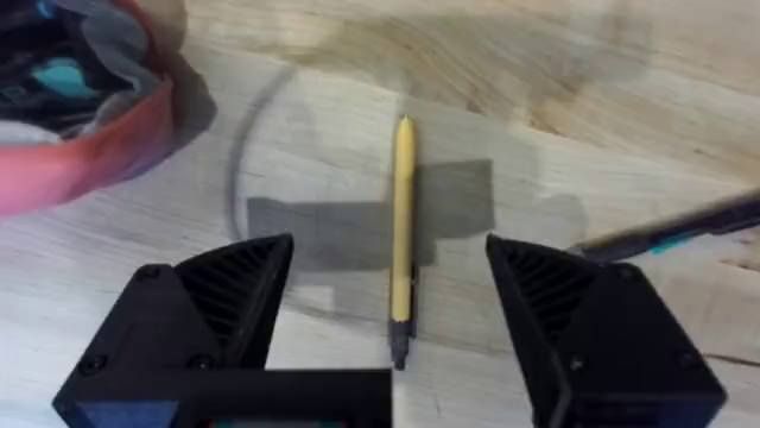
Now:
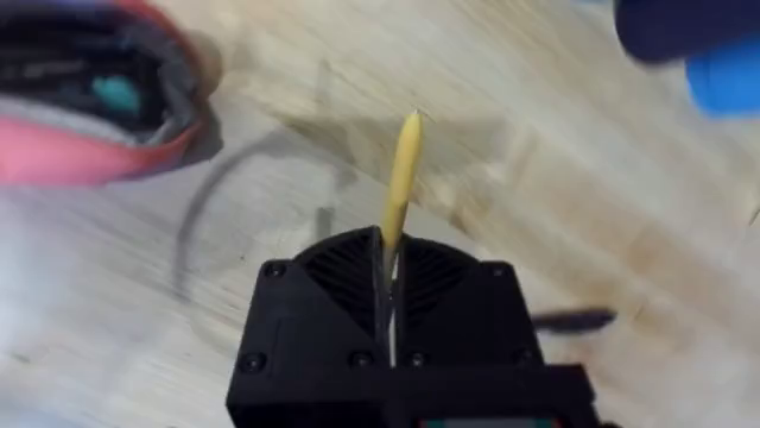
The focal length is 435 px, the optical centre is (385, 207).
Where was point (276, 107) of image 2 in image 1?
[260, 38]
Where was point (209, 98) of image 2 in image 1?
[180, 51]
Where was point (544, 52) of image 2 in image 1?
out of view
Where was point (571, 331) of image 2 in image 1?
[740, 228]
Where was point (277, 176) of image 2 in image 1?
[289, 126]
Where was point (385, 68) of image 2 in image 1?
out of view
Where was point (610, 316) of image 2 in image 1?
out of view
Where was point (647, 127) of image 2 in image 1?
out of view
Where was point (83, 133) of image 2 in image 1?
[0, 145]
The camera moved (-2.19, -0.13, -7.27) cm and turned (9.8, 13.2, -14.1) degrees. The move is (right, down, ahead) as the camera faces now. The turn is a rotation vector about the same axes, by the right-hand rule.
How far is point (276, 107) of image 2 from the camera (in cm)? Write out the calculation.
Same point in image 1: (260, 38)
Lens distortion: small
With the camera's turn undone = (260, 38) rotated by (-9.8, -13.2, 14.1) degrees = (193, 70)
Shift in x = 193 - 276 = -83 px
Pixels from centre = 193 - 385 = -192 px
Depth = (focal length * move right - pixels from centre * move ahead) / shift = (435 * (-2.19) - (-192) * (-7.27)) / (-83) = (-952.65 - 1395.84) / (-83) = -2348.49 / (-83) = 28.3 cm
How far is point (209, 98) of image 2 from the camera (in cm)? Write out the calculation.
Same point in image 1: (180, 51)
Lens distortion: small
With the camera's turn undone = (180, 51) rotated by (-9.8, -13.2, 14.1) degrees = (100, 55)
Shift in x = 100 - 209 = -109 px
Pixels from centre = 100 - 385 = -285 px
Depth = (focal length * move right - pixels from centre * move ahead) / shift = (435 * (-2.19) - (-285) * (-7.27)) / (-109) = (-952.65 - 2071.95) / (-109) = -3024.6 / (-109) = 27.7 cm
